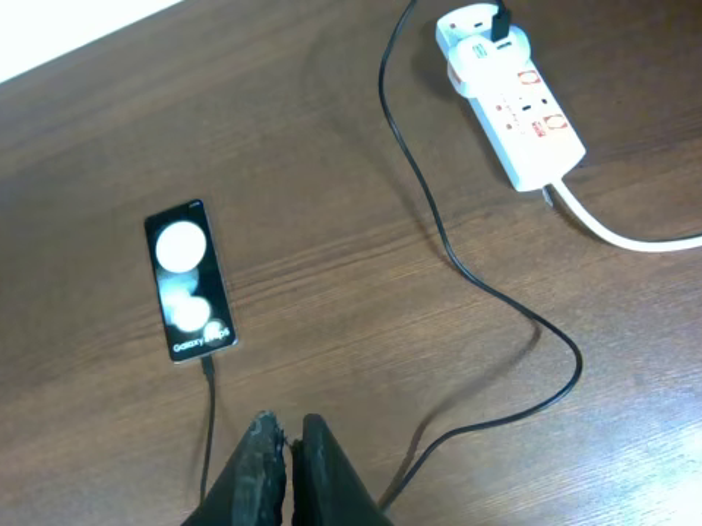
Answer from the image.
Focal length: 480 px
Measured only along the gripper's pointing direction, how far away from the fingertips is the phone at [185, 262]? 38.2 centimeters
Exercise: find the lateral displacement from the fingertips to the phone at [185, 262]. left by 11.6 centimeters
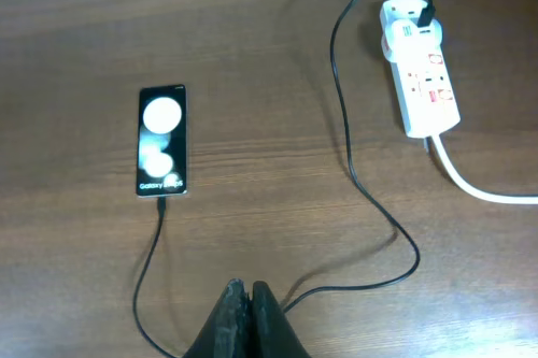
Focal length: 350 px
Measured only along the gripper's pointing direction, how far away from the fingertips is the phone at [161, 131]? 40.3 centimeters
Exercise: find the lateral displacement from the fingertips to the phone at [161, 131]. left by 13.0 centimeters
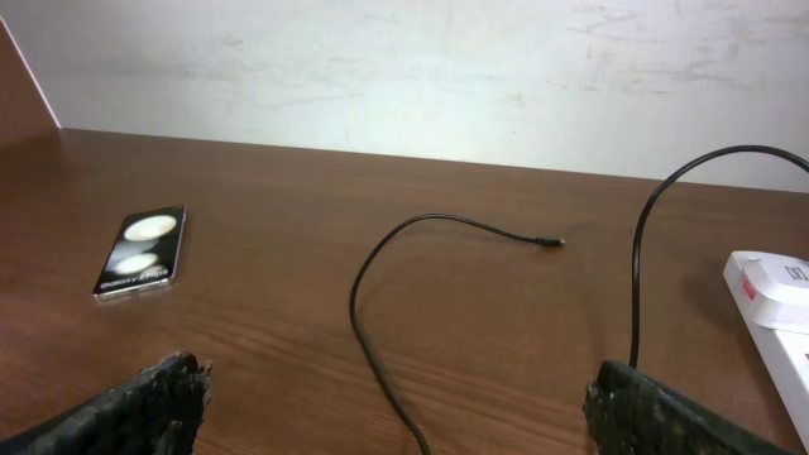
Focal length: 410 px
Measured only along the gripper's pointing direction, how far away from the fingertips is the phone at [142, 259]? 30.1 centimeters
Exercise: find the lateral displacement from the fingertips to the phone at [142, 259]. left by 27.4 centimeters
